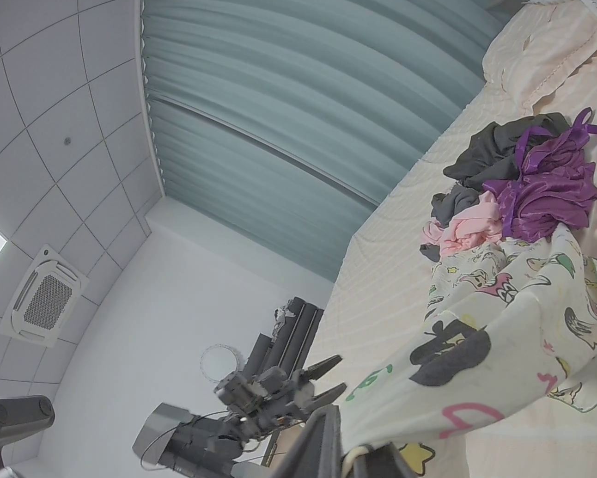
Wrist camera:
Operator: Estimate the distance that separates the spot at column 468, row 100 and the spot at column 305, row 200. (Unit: cm) Number only.
Robot: 161
Operator: Estimate the distance that separates the spot at column 311, row 158 and the spot at column 235, row 304. (Unit: cm) Number only.
Robot: 225
Operator: Estimate the distance that separates the spot at column 454, row 168 and the spot at column 120, row 328. (Unit: cm) Number only.
Robot: 385
Operator: camera to the spot at column 305, row 200 distance pls
(Unit: cm) Number only.
Robot: 237
Operator: Which of these two is further from the camera: the spot at column 311, row 158, the spot at column 468, row 100?
Robot: spot at column 311, row 158
Operator: What's the range from the camera to the spot at column 235, row 304 (cm)? Number only.
Robot: 327
